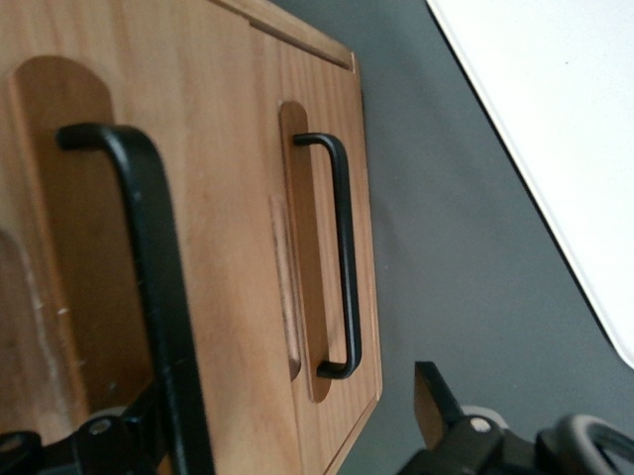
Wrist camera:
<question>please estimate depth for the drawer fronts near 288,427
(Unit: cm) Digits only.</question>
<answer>23.8</answer>
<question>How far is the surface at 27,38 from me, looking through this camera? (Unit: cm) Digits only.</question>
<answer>11.1</answer>
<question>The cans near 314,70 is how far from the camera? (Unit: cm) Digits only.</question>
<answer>no cans in this image</answer>
